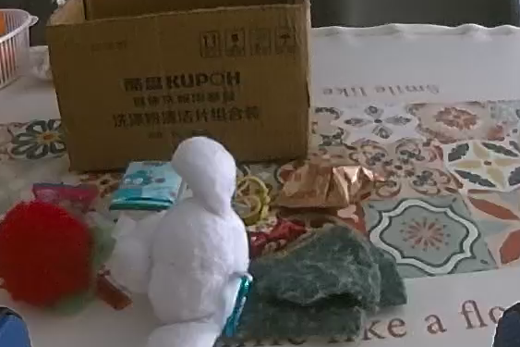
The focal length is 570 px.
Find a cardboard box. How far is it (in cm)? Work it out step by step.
Position in the image: (151, 65)
Opposite edges: (52, 79), (309, 64)
Size in the image = √((309 - 52)² + (79 - 64)²) = 257 px
Actual size ≈ 22.9 cm
Distance from the camera = focal length × actual size / size in the image = 570 × 22.9 / 257 = 50.8 cm
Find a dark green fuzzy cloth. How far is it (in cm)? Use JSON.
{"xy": [320, 286], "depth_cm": 34.2}
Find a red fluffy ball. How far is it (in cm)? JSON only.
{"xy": [43, 244], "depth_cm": 36.5}
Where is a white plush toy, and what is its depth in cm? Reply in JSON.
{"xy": [187, 257], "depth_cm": 32.4}
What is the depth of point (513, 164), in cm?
51.9
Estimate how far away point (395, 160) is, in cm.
53.7
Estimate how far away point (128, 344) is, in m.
0.351
